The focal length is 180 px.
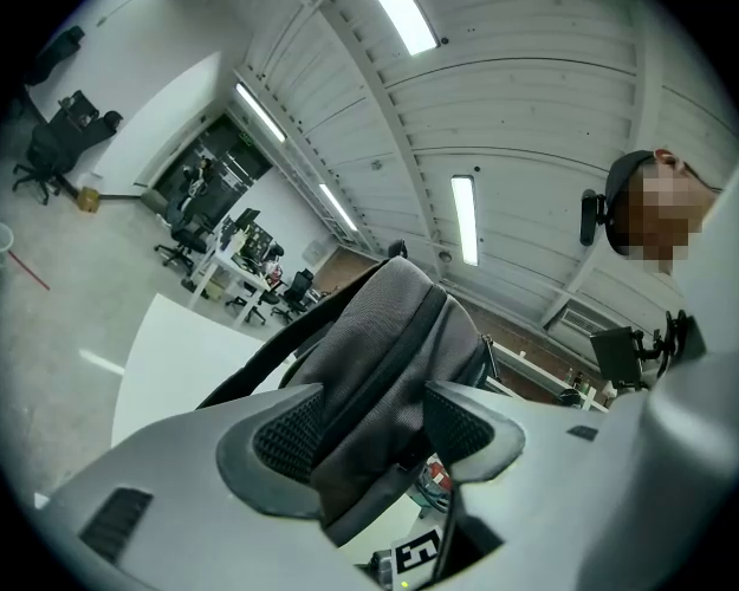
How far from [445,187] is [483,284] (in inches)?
78.86

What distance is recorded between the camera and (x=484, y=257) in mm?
2445

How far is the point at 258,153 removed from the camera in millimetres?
3305

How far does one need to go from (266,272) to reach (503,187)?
321.3cm

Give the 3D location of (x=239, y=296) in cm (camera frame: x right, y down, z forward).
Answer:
(-225.1, 0.3, 273.1)

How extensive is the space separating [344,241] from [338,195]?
5.412ft

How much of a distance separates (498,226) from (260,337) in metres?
3.526

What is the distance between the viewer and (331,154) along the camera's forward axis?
266.2 cm

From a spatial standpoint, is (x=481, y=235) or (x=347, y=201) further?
(x=347, y=201)

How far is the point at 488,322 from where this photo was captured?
2.837 metres

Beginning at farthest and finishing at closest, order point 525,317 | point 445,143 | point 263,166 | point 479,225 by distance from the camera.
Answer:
point 263,166
point 525,317
point 479,225
point 445,143

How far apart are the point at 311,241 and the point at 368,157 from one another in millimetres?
3066

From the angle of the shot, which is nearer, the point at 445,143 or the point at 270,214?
the point at 445,143

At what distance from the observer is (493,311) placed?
2.850 meters

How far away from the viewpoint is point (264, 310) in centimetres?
327.4

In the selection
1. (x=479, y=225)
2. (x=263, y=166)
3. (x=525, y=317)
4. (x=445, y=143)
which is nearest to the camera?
(x=445, y=143)

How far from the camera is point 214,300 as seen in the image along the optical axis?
2138mm

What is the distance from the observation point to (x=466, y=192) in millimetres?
1390

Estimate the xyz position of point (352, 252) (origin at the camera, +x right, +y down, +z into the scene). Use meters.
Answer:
(-0.494, -1.286, 5.240)

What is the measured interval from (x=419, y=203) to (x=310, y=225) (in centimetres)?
343.0

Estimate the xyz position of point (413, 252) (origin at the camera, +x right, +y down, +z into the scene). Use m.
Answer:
(0.989, -0.985, 3.944)

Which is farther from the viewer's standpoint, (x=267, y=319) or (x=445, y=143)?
(x=267, y=319)

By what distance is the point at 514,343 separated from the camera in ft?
8.024
